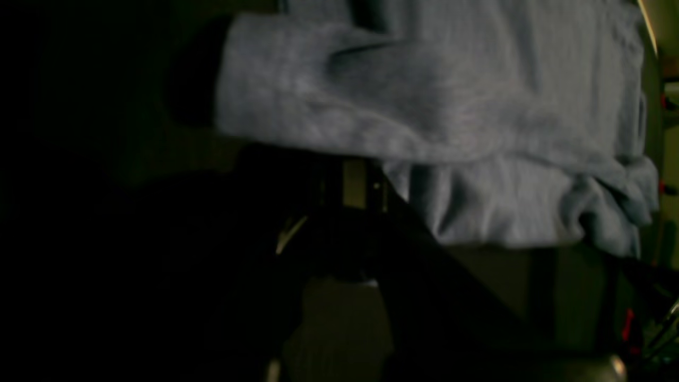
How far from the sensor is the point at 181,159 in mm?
91

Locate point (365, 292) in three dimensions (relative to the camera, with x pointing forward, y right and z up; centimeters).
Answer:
(13.5, 1.0, -4.6)

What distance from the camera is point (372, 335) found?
5.46 inches

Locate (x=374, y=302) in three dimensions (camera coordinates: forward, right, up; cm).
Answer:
(13.8, 1.4, -5.2)

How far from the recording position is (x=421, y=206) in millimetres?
147

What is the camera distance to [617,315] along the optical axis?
15.00 inches

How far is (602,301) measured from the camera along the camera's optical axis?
0.34 m

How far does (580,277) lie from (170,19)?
0.38 meters

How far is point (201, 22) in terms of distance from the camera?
91 mm

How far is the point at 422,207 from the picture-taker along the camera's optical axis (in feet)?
0.48

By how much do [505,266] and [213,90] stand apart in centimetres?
20.7

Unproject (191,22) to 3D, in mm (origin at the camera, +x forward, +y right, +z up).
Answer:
(89, -48, 54)

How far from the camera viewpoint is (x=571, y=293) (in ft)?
0.92

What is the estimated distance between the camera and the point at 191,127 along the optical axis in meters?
0.09

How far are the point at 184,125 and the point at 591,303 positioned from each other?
1.383 ft
